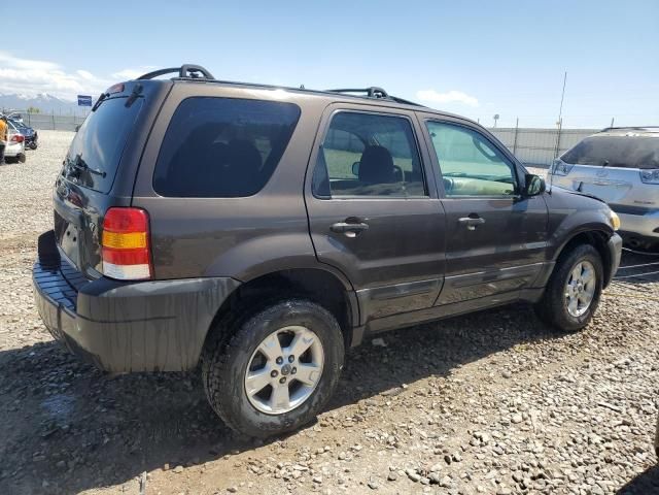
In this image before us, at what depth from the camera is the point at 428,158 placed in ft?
11.1

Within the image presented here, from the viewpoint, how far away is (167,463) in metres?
2.64

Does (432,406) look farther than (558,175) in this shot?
No

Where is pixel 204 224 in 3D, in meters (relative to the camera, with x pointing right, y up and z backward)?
(-0.61, 0.11, -2.45)

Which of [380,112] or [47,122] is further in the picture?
[47,122]

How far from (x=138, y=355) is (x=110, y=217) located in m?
0.68

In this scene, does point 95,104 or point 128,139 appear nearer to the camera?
point 128,139

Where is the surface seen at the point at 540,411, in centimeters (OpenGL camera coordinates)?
(136, -106, -324)

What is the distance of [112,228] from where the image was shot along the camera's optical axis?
2.32 m

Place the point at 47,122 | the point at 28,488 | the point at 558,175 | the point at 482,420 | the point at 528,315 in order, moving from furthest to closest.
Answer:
the point at 47,122
the point at 558,175
the point at 528,315
the point at 482,420
the point at 28,488

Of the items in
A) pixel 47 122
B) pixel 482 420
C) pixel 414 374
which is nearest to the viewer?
pixel 482 420

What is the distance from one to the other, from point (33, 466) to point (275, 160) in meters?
2.00

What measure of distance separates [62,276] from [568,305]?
3.95 meters

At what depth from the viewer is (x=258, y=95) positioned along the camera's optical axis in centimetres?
272

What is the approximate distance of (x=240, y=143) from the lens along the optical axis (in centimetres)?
263

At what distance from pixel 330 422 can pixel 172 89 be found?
6.88 feet

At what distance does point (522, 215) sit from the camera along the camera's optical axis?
3840mm

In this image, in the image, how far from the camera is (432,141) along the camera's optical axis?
3.44 meters

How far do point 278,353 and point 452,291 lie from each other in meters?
1.42

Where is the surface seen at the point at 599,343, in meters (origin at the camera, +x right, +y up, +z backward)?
(2.33, -0.83, -4.33)

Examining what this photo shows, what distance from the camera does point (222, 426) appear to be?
298 centimetres

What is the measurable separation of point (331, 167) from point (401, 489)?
177cm

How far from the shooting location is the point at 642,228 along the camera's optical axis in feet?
20.7
